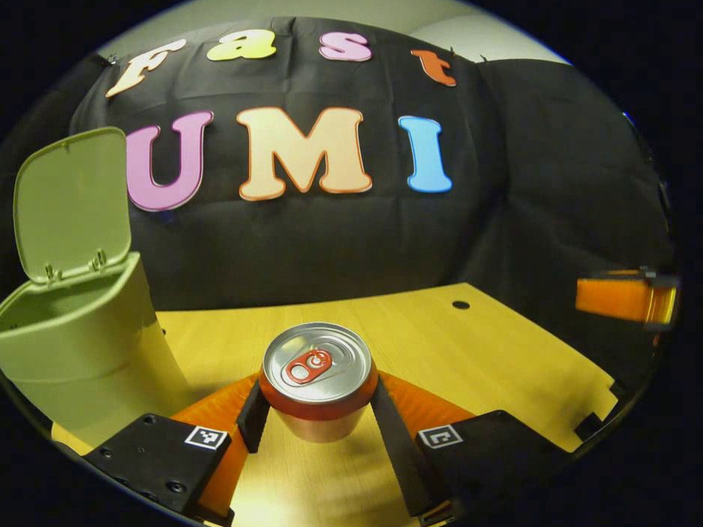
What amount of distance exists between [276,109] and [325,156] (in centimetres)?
20.0

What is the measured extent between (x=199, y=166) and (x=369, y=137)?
1.466ft

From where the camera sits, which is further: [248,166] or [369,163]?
[369,163]

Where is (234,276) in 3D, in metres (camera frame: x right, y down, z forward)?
(-0.309, 0.038, 0.581)

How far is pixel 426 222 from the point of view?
0.677 metres

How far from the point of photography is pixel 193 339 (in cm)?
43.3

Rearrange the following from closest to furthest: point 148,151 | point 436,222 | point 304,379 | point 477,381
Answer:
point 304,379, point 477,381, point 148,151, point 436,222

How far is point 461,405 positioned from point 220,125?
32.79 inches

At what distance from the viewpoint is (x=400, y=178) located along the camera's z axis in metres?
0.612

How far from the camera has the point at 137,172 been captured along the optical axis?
1.311ft

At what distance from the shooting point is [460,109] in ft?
1.950

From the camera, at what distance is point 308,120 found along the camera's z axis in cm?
50.5

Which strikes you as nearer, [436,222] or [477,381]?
[477,381]

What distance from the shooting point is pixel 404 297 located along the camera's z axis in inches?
26.28

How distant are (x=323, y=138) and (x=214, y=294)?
0.559 metres

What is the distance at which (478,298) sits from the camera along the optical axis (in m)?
0.640

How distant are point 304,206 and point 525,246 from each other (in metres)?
0.736

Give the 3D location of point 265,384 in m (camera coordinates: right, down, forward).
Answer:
(-0.043, 0.073, 0.106)

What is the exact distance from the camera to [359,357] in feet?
0.382

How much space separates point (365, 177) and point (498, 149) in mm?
570

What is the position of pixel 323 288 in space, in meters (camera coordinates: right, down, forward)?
(-0.077, 0.081, 0.664)

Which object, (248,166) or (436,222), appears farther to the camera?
(436,222)

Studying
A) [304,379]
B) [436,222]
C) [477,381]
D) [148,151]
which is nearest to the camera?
[304,379]
